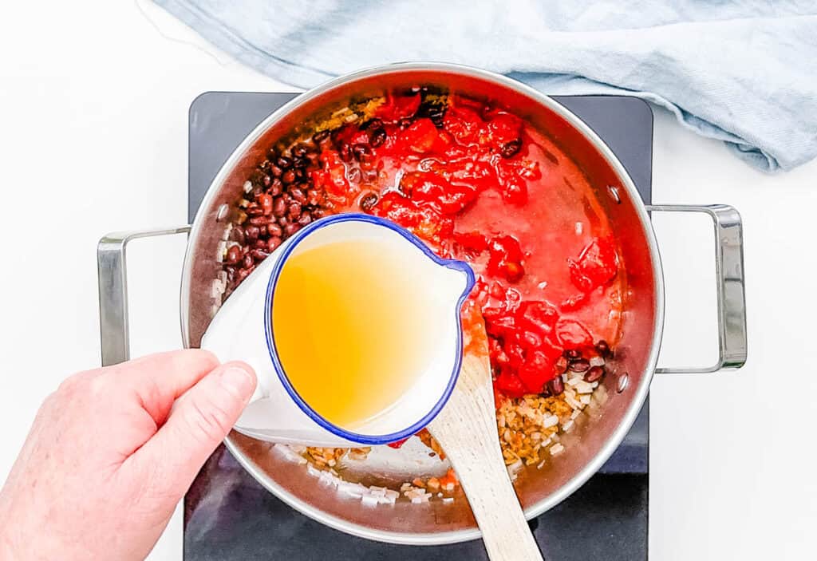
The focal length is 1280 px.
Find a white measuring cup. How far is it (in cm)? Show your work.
Pixel: (274, 383)
Edge pixels: (220, 358), (473, 285)
Size in pixels = √((473 - 220)² + (358 - 285)²) = 263 px
Real size ≈ 12.9 cm
Distance from the camera = focal length × real size / size in pixels = 1280 × 12.9 / 263 = 62.8 cm
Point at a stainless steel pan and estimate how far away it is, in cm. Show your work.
Pixel: (388, 470)
Edge pixels: (104, 309), (741, 309)
Size in pixels = 741 - 104 = 637 px
Real size ≈ 35.0 cm
Distance from the camera = focal length × real size / size in pixels = 1280 × 35.0 / 637 = 70.3 cm
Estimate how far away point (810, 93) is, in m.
0.76
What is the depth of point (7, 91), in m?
0.79
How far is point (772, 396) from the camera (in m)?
0.79
